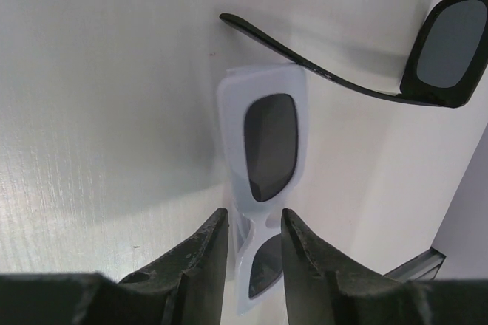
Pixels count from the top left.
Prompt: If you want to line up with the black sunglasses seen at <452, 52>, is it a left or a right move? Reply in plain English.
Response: From what I can see, right.

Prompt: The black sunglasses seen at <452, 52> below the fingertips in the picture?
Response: No.

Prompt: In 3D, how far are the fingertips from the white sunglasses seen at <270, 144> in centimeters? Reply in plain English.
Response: 3.4 cm from the fingertips.

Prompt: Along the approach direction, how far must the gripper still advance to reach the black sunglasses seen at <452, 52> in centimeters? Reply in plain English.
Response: Still 9.2 cm.

